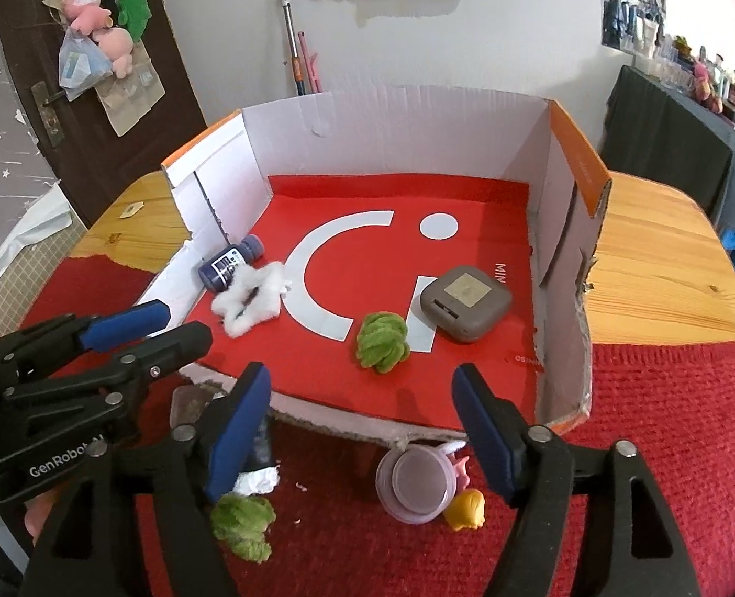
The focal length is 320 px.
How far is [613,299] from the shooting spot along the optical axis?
19.7cm

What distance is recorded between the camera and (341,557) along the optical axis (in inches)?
4.99

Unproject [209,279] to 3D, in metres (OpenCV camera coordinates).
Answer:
(-0.123, -0.014, 0.231)

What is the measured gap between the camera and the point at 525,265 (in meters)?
0.221

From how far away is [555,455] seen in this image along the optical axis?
0.064 metres

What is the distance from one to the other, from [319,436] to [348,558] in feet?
0.241

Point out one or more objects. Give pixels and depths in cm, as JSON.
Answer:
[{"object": "yellow toy", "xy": [465, 509], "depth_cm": 12.2}, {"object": "blue bottle", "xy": [228, 266], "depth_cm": 23.9}, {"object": "white fluffy star", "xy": [252, 298], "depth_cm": 22.7}, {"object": "green pompom", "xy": [244, 524], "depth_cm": 12.3}, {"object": "broom handle", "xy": [290, 35], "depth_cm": 85.3}, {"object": "open cardboard box", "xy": [571, 171], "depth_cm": 14.8}]

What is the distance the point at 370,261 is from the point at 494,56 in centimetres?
109.4

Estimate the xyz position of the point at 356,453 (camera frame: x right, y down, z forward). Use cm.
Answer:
(-0.5, 8.5, 16.3)

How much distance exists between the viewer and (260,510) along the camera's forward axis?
13.2 cm

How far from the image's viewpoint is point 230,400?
3.54 inches

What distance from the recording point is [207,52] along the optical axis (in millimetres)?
991

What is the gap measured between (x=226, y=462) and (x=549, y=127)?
0.272 metres

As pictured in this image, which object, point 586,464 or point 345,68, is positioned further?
point 345,68

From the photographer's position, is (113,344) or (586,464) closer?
(586,464)

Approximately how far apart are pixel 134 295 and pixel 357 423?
28.0cm

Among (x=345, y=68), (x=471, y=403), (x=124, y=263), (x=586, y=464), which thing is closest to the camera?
(x=586, y=464)

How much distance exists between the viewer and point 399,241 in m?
0.259
